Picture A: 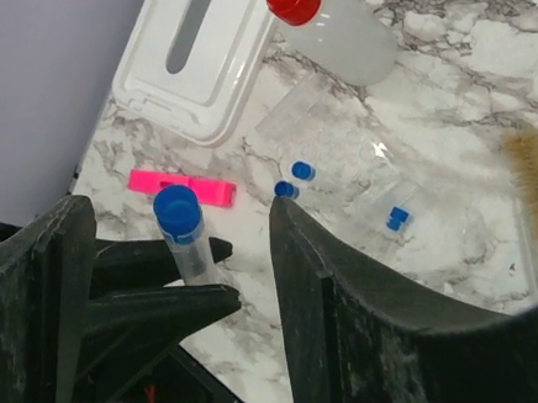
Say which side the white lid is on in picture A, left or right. left
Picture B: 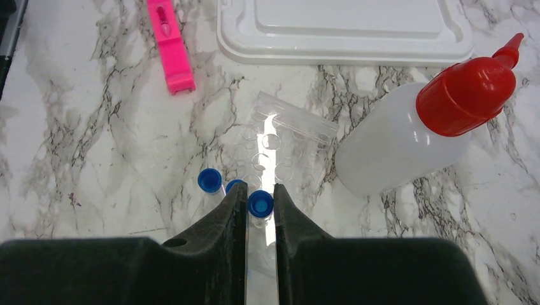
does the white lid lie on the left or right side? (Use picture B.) right
